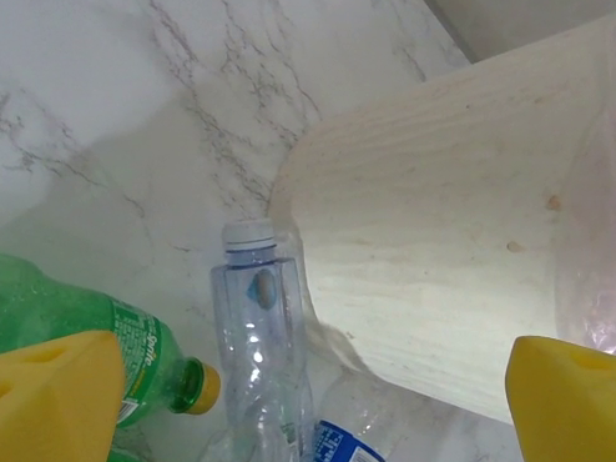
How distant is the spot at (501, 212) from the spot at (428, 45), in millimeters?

About 361 mm.

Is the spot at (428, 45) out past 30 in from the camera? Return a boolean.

False

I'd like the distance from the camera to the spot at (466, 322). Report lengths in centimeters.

About 23.6 cm.

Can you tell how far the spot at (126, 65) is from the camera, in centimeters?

About 29.7 cm.

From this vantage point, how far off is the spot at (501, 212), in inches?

About 8.4 in.

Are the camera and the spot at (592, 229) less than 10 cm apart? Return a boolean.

False

